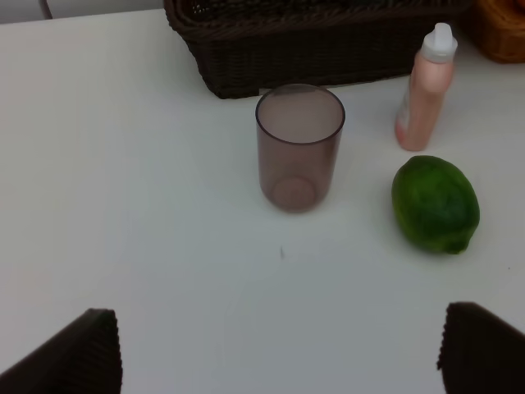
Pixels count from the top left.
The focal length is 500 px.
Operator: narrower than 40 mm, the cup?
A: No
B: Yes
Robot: A
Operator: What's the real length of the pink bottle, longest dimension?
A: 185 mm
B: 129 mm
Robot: B
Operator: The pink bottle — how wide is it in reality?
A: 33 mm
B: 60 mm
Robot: A
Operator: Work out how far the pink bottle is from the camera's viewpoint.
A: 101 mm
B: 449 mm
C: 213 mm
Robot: B
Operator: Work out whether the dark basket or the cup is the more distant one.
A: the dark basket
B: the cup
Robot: A
